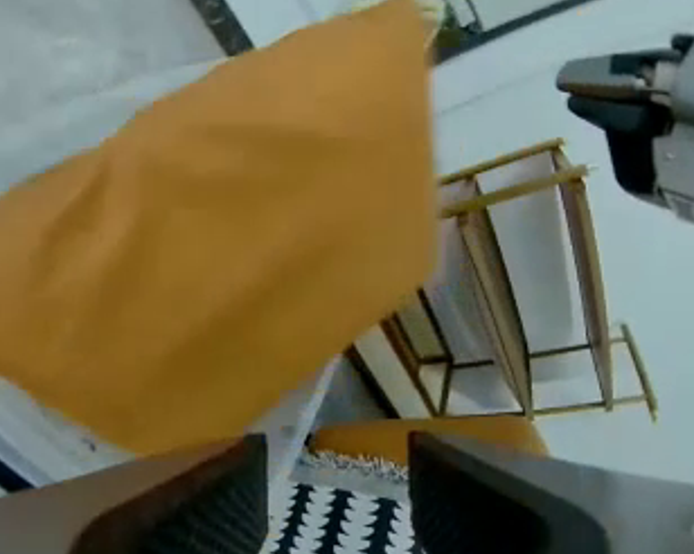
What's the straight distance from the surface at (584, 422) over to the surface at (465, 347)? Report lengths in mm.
472
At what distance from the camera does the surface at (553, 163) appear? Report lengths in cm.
71.6
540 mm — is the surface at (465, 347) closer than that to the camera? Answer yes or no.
No
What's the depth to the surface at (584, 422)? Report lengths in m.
0.893
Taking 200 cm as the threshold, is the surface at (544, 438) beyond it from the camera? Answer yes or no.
No
